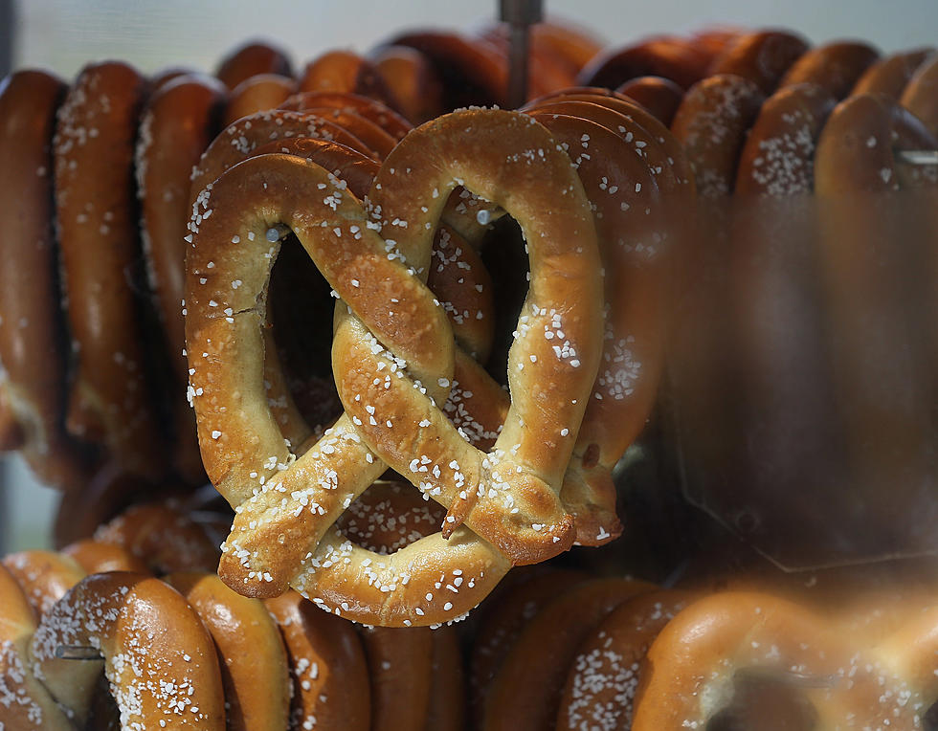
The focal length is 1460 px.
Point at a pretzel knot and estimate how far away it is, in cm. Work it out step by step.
Pixel: (393, 370)
Endpoints: (355, 619), (439, 118)
Size in pixels = sqrt((439 - 355)^2 + (619 - 118)^2) = 508 px
True size: about 15.0 cm
Depth = focal length * true size / size in pixels = 1460 * 15.0 / 508 = 43.1 cm
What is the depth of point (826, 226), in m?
0.491
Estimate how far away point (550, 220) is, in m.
0.424
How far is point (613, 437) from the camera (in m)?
0.446
